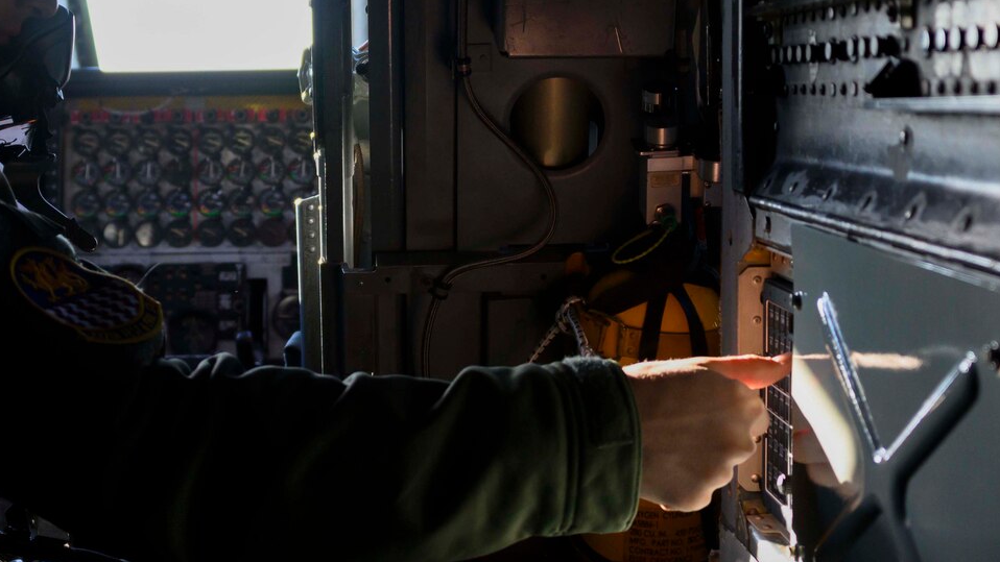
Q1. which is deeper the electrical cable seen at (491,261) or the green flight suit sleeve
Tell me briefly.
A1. I think the electrical cable.

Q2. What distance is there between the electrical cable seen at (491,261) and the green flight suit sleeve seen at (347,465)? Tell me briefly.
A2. Roughly 0.81 meters.

